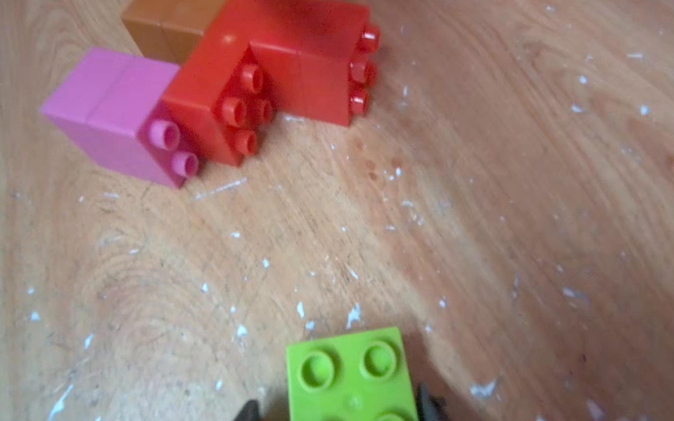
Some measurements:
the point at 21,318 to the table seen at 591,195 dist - 21.5 centimeters
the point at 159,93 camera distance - 11.5 centimeters
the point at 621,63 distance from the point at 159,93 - 20.2 centimeters
